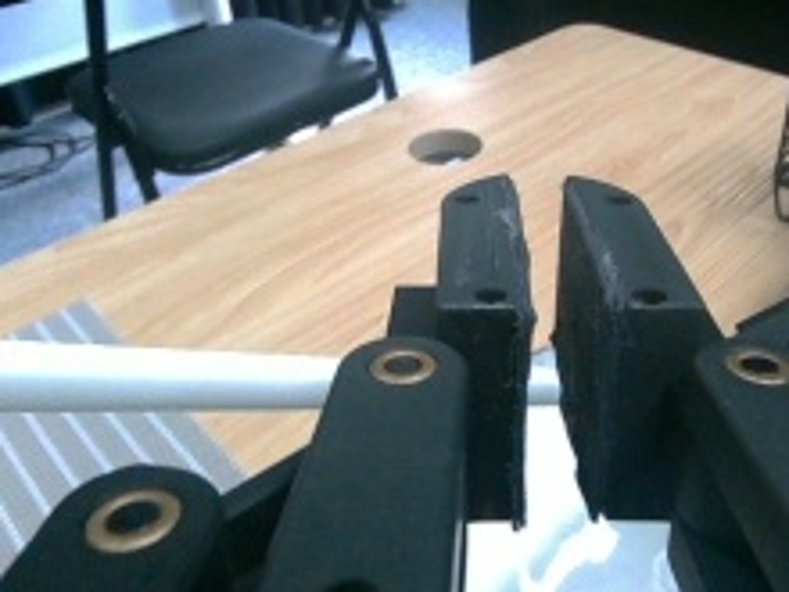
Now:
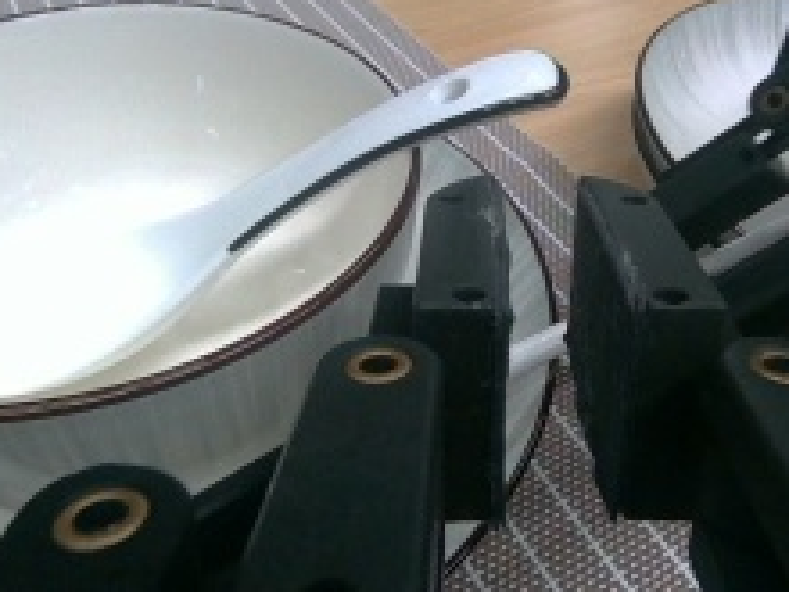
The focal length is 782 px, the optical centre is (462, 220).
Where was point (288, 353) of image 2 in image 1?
out of view
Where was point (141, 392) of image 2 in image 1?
out of view
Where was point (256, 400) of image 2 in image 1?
out of view
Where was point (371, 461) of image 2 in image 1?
on the gripper
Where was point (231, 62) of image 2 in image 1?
out of view
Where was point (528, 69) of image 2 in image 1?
out of view
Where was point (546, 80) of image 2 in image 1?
out of view
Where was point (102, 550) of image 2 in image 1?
on the gripper
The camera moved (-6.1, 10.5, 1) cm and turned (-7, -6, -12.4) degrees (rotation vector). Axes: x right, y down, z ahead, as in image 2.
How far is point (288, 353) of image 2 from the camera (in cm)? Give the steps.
In image 1: out of view, so can't triangulate
Estimated depth ≈ 11.3 cm
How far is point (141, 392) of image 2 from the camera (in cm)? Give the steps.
In image 1: out of view, so can't triangulate
Estimated depth ≈ 10.0 cm
